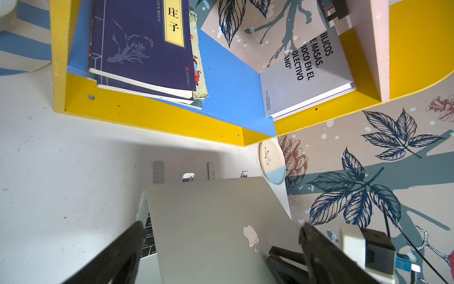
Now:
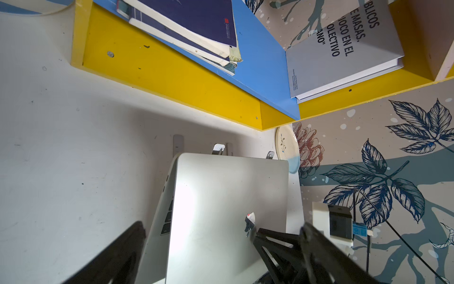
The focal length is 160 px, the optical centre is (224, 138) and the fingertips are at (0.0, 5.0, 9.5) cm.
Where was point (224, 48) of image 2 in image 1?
[186, 92]
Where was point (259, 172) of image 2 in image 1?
[235, 191]
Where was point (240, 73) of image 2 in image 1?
[208, 105]
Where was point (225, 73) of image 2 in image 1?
[193, 108]
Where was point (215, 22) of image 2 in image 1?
[175, 72]
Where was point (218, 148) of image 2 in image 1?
[188, 176]
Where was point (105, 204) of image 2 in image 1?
[87, 234]
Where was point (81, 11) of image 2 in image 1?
[57, 77]
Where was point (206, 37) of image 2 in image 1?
[166, 87]
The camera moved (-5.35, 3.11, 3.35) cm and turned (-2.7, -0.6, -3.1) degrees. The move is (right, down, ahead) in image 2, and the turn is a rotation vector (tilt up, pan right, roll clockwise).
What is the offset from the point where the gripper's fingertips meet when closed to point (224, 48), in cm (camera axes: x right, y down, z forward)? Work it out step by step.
Match in image 1: (186, 92)
Lens distortion: small
With the camera's turn undone = (186, 92) rotated by (2.7, 0.6, 3.1) degrees = (190, 82)
Shift in x = 190 - 224 = -34 px
Pixels from centre = 190 - 224 = -34 px
Depth = (focal length × move right - pixels from centre × move ahead) / shift = (160 × (-5.35) - (-34) × 3.35) / (-34) = (-856 - (-113.9)) / (-34) = -742.1 / (-34) = 21.8 cm
Right of the camera ≈ 0.1 cm
Down from the camera ≈ -11.6 cm
From the fingertips = (right, down, depth) - fingertips = (0.1, -11.6, 21.8) - (0.0, 5.0, 9.5) = (0.1, -16.6, 12.3) cm
Between the fingers? no
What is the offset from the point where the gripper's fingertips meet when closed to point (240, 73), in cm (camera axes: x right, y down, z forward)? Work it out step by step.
Match in image 1: (208, 105)
Lens distortion: small
With the camera's turn undone = (208, 105) rotated by (2.7, 0.6, 3.1) degrees = (212, 96)
Shift in x = 212 - 240 = -28 px
Pixels from centre = 212 - 224 = -12 px
Depth = (focal length × move right - pixels from centre × move ahead) / shift = (160 × (-5.35) - (-12) × 3.35) / (-28) = (-856 - (-40.2)) / (-28) = -815.8 / (-28) = 29.1 cm
Right of the camera ≈ 2.9 cm
Down from the camera ≈ -11.1 cm
From the fingertips = (right, down, depth) - fingertips = (2.9, -11.1, 29.1) - (0.0, 5.0, 9.5) = (2.9, -16.1, 19.6) cm
Between the fingers? no
